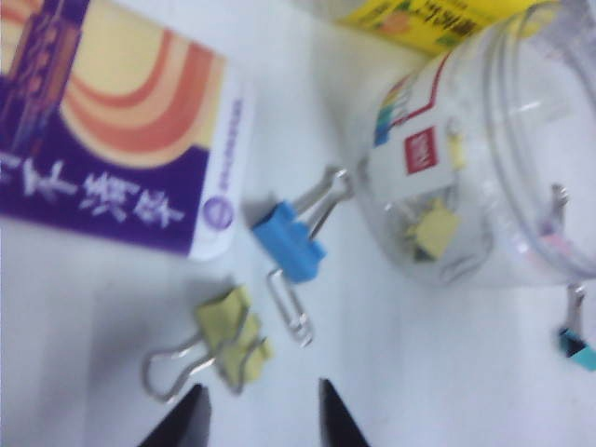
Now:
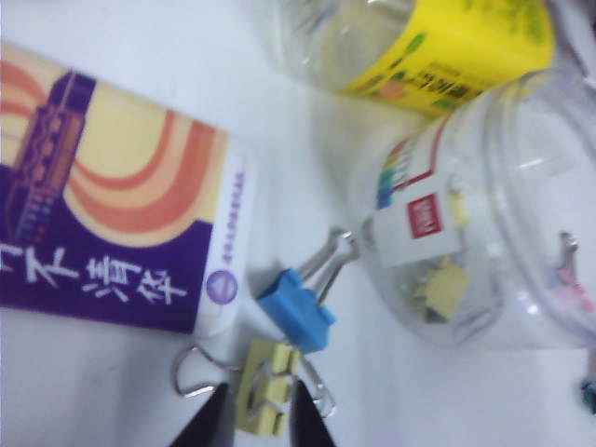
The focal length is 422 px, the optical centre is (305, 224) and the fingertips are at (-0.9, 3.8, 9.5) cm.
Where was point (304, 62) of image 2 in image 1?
out of view
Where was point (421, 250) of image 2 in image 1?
[415, 184]
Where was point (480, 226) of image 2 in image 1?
[475, 167]
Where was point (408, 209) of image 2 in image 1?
[405, 145]
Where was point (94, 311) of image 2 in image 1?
[92, 228]
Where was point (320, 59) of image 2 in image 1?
out of view
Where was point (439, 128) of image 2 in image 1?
[441, 62]
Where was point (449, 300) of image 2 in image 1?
[439, 240]
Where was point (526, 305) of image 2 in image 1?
[518, 245]
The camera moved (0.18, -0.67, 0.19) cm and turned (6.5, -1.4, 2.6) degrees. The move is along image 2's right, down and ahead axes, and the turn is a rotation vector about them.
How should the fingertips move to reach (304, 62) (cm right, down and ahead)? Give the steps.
In image 1: out of view, so can't triangulate
Depth by eye: about 17.1 cm
Right of the camera = (x - centre x) * depth / focal length = (304 - 305) * 17.1 / 422 = 0.0 cm
Down from the camera = (y - centre y) * depth / focal length = (62 - 224) * 17.1 / 422 = -6.6 cm
From the fingertips = (right, down, depth) - fingertips = (0.0, -6.6, 17.1) - (-0.9, 3.8, 9.5) = (0.9, -10.4, 7.6) cm
Between the fingers? no
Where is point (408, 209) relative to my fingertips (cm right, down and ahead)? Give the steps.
In image 1: (405, 145)
Lens distortion: small, but there's too little parallax to triangulate reliably
Depth by eye: about 15.0 cm
Right of the camera = (x - centre x) * depth / focal length = (408 - 305) * 15.0 / 422 = 3.7 cm
Down from the camera = (y - centre y) * depth / focal length = (209 - 224) * 15.0 / 422 = -0.5 cm
From the fingertips = (right, down, depth) - fingertips = (3.7, -0.5, 15.0) - (-0.9, 3.8, 9.5) = (4.6, -4.3, 5.5) cm
Between the fingers? no
